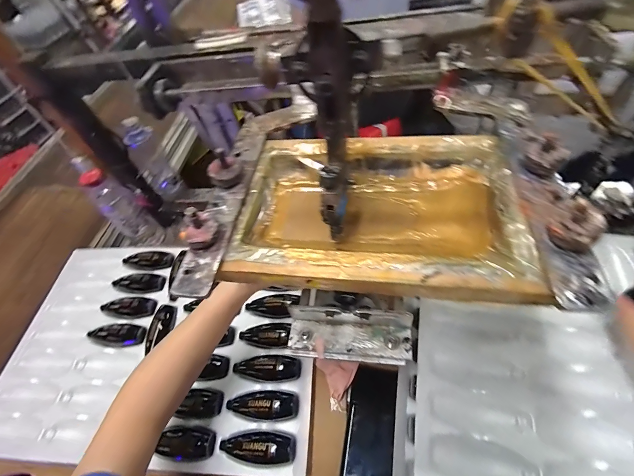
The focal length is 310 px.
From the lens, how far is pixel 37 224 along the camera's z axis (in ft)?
3.265

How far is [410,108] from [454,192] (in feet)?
2.681

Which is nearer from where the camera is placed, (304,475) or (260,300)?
(304,475)

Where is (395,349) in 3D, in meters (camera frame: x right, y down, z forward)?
(0.088, 0.124, 0.350)

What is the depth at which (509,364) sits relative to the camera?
1.312 feet

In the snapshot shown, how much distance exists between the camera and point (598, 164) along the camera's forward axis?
0.536 meters

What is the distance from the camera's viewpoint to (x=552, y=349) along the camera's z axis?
400 millimetres

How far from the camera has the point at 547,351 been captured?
40.0cm

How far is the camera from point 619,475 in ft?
1.075

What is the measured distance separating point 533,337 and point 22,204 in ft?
4.644

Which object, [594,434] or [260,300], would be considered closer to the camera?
[594,434]

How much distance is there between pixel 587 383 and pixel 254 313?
47.0cm

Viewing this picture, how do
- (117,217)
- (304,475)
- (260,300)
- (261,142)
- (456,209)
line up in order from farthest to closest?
(117,217) > (260,300) > (304,475) > (261,142) > (456,209)

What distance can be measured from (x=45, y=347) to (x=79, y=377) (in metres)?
0.102

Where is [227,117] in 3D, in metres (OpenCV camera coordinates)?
(-0.131, -0.176, 0.459)

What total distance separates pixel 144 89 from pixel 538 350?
1.935ft

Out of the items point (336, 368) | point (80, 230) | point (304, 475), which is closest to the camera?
point (304, 475)

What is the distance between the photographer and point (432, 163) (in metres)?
0.296

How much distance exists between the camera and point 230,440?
1.458ft

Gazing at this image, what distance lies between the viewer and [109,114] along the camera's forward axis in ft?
1.826

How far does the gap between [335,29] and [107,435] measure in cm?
41.3

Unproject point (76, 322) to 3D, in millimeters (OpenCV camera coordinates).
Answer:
(-458, 161, 597)

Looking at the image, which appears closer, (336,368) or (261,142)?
(261,142)
